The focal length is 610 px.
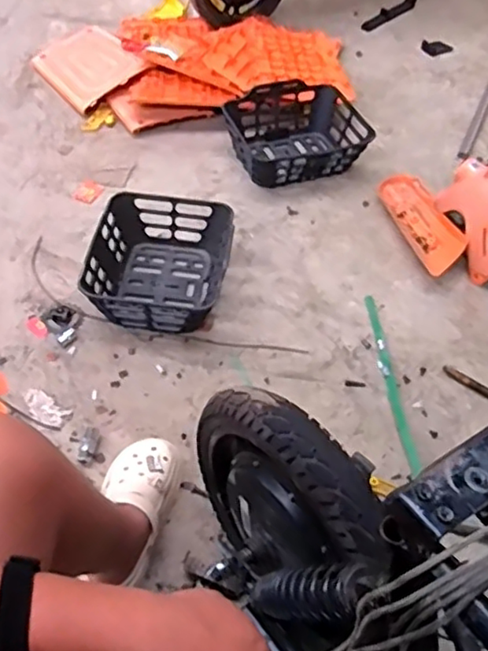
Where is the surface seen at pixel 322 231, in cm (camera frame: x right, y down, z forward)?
(19.7, -23.5, 160.0)

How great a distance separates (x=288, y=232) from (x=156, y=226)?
33.5 cm

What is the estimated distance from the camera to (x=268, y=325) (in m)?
1.335

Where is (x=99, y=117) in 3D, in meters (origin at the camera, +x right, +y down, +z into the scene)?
(-0.429, -0.608, 1.862)

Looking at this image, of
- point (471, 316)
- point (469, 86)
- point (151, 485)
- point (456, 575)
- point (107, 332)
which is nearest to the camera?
point (456, 575)

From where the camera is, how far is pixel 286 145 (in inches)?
73.35

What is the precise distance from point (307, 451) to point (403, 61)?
6.582 feet

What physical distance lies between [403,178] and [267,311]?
0.635m

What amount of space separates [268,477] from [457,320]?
2.760ft

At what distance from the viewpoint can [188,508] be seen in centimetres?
103.4

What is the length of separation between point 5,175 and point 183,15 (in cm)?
106.3

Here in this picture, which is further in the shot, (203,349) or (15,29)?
(15,29)

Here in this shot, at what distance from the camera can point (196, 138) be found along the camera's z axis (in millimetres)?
1822

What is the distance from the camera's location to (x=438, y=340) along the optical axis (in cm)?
136.2

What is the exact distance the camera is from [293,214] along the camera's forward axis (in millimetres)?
1628

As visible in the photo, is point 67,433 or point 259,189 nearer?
point 67,433

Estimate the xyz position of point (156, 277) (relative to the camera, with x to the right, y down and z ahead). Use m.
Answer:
(-0.201, -0.107, 1.406)

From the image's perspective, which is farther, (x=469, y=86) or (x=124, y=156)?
(x=469, y=86)

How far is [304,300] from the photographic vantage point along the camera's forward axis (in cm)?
140.8

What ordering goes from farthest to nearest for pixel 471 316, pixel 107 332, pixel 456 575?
pixel 471 316 > pixel 107 332 > pixel 456 575

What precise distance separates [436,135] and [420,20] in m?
0.797

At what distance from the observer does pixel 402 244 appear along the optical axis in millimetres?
1590

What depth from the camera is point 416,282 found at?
1498 mm
